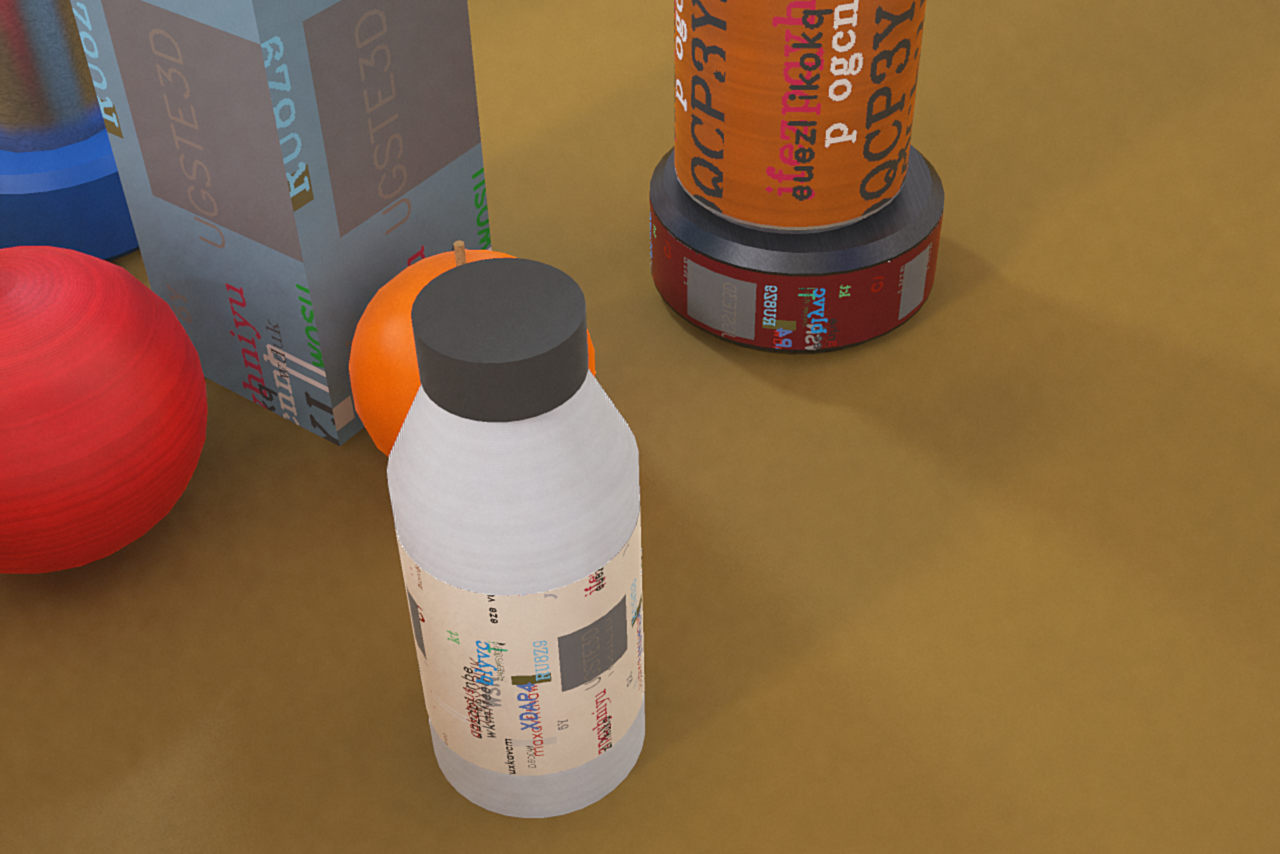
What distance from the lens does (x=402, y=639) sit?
36.2cm

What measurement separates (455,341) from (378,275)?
146 millimetres

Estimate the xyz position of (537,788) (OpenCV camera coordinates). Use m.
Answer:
(-0.021, 0.074, 0.317)

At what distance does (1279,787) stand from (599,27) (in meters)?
0.38

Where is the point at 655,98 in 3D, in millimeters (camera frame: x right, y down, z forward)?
(6, -117, 549)

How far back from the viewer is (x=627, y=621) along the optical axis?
302 mm

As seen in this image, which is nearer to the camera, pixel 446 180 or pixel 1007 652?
pixel 1007 652

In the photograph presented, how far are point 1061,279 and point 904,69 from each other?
9.9 centimetres

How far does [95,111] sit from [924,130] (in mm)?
270

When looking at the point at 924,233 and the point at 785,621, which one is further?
the point at 924,233

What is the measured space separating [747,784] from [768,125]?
16.8 centimetres

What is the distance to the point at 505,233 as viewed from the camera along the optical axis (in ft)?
1.60

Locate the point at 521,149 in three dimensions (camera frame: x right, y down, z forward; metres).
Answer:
(-0.040, -0.094, 0.524)

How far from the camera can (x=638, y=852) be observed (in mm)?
318

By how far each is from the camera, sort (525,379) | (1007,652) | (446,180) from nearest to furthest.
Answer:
(525,379) → (1007,652) → (446,180)

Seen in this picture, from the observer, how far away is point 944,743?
33.7 centimetres

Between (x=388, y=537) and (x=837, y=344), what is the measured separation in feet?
0.45

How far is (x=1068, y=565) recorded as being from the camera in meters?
0.38

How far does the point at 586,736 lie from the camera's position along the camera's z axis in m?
0.31

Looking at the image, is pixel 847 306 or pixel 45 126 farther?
pixel 45 126

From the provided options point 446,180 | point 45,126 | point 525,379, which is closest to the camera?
point 525,379

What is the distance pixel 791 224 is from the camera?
41.6cm

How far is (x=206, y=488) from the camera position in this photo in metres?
0.40
